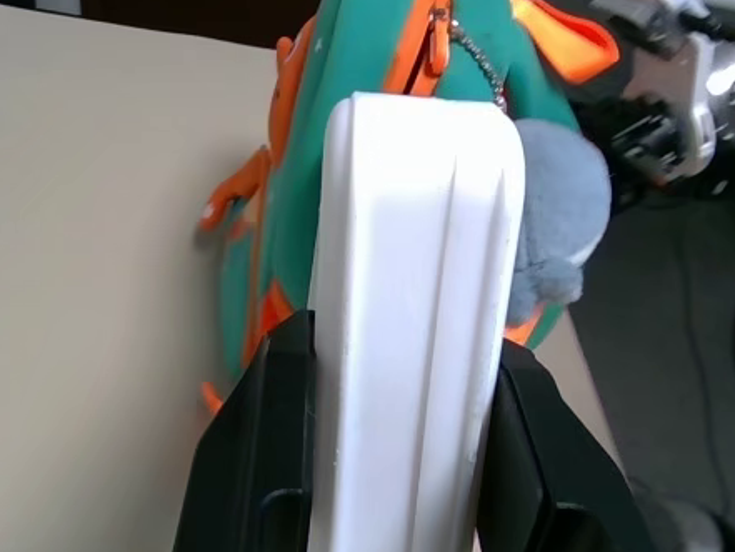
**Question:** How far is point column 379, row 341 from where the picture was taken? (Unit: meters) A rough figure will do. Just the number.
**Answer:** 0.10

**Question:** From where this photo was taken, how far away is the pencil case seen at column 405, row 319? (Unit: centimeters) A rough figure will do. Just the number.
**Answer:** 10

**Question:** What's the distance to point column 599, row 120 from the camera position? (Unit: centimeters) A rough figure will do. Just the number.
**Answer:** 43

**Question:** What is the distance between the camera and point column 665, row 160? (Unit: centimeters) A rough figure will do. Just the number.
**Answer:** 41

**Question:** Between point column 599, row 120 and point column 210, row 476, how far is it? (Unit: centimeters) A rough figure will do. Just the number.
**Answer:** 40

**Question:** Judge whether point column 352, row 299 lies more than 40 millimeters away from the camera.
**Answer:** Yes

